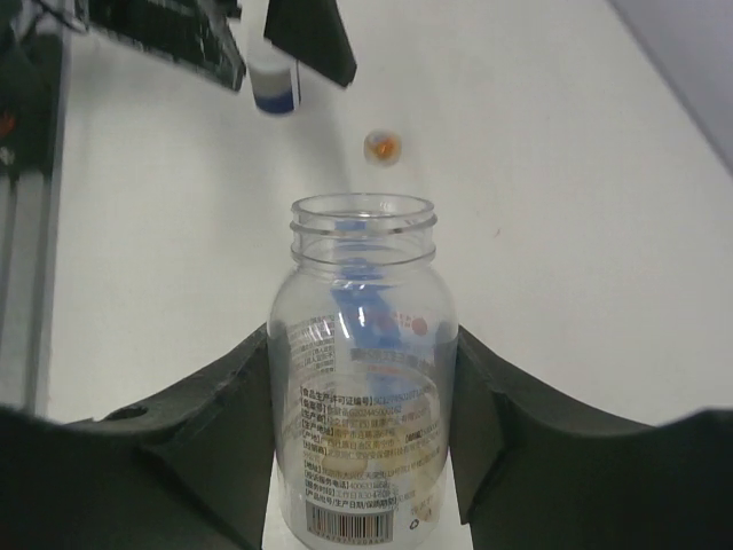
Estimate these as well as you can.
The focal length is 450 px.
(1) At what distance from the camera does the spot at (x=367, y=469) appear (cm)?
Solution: The spot at (x=367, y=469) sits about 10.6 centimetres away.
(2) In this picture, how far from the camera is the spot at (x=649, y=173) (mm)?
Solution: The camera is 494 millimetres from the spot at (x=649, y=173).
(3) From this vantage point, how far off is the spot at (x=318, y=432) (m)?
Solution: 0.107 metres or so.
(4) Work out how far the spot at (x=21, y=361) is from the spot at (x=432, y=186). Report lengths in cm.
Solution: My estimate is 39.8 centimetres.
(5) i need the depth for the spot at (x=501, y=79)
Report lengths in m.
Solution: Around 0.542 metres.
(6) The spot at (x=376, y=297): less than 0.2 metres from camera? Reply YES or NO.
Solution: YES
